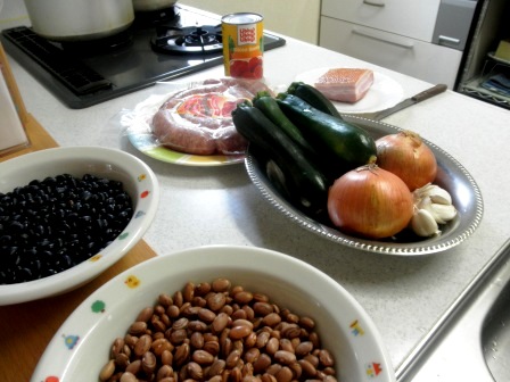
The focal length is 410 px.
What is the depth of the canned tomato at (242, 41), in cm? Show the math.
Opposite edges: (243, 12), (243, 78)
Actual size across the view ≈ 13.1 cm
Size in the image = 78 − 12 = 66 px
Depth = focal length × actual size / size in the image = 410 × 13.1 / 66 = 81.4 cm
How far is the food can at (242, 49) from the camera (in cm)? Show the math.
Opposite edges: (242, 12), (242, 78)
Actual size across the view ≈ 13.1 cm
Size in the image = 78 − 12 = 66 px
Depth = focal length × actual size / size in the image = 410 × 13.1 / 66 = 81.4 cm
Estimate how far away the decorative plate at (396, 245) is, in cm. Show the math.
Opposite edges: (247, 153), (476, 229)
Actual size across the view ≈ 31.6 cm
Size in the image = √((476 − 247)² + (229 − 153)²) = 241 px
Depth = focal length × actual size / size in the image = 410 × 31.6 / 241 = 53.8 cm
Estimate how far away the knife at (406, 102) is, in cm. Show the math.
Opposite edges: (361, 117), (447, 86)
Actual size across the view ≈ 15.6 cm
Size in the image = √((447 − 361)² + (117 − 86)²) = 91 px
Depth = focal length × actual size / size in the image = 410 × 15.6 / 91 = 70.3 cm
